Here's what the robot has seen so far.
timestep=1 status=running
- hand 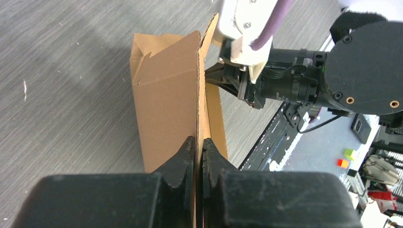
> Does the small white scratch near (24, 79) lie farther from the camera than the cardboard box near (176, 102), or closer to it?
farther
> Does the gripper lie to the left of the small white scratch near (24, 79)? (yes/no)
No
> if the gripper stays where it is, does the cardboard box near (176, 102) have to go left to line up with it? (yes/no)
No
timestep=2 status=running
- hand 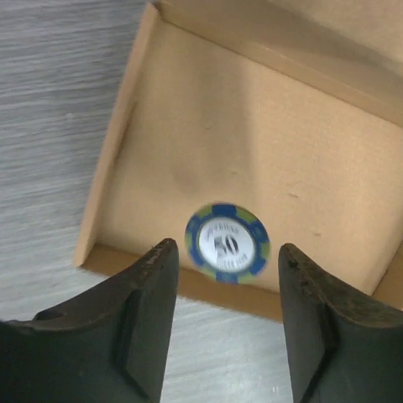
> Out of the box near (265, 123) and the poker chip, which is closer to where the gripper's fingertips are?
poker chip
